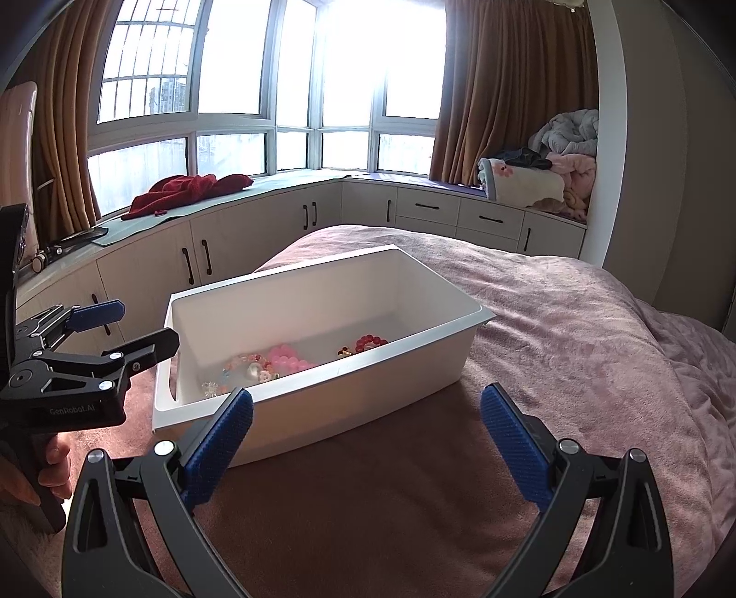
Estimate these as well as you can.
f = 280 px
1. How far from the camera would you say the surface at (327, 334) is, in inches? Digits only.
14.7
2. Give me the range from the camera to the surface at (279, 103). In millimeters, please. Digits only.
1669
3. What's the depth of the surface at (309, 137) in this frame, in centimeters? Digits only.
212.4
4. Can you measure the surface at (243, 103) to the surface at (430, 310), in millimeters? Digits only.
1966
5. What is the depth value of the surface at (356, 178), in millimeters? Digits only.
1565
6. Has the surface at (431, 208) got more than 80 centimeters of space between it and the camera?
yes
